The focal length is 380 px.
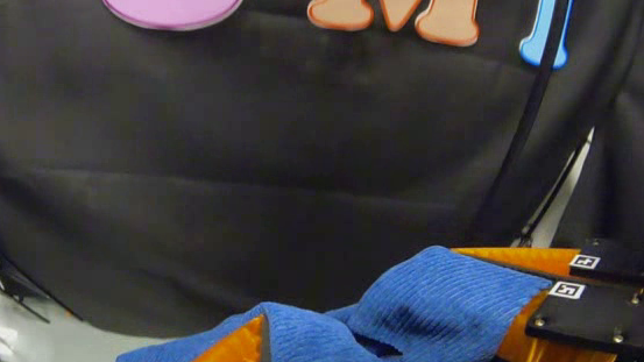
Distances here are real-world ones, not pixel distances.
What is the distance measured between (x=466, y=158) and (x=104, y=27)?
74.3cm

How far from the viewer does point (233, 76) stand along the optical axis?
57.9 cm

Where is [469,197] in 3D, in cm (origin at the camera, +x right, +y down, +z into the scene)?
(31.8, 4.3, 75.6)

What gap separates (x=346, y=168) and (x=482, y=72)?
0.36m

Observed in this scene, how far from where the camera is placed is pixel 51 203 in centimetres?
61.6

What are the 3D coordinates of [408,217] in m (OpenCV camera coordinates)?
(0.186, 0.089, 0.782)

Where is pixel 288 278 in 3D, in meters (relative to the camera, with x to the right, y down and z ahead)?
(-0.073, 0.256, 0.828)

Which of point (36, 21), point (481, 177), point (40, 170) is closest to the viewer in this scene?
point (36, 21)

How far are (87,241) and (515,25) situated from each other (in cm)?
105.5

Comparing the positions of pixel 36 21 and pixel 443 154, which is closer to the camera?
pixel 36 21

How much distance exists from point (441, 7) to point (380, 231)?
53.4 cm

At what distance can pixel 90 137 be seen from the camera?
577mm

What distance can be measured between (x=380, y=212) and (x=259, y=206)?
25.3cm

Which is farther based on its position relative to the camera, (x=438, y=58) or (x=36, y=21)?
(x=438, y=58)

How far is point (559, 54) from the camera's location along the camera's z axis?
64.2 cm

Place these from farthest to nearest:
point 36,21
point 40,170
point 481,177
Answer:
point 481,177 → point 40,170 → point 36,21

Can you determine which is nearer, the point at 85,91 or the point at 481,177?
the point at 85,91

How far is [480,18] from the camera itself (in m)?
0.66

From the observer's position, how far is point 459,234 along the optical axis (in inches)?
30.72

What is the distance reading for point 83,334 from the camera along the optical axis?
0.86 metres

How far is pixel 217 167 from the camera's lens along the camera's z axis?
651mm

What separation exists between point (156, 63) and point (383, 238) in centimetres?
60.2

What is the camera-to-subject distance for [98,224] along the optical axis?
65.9cm
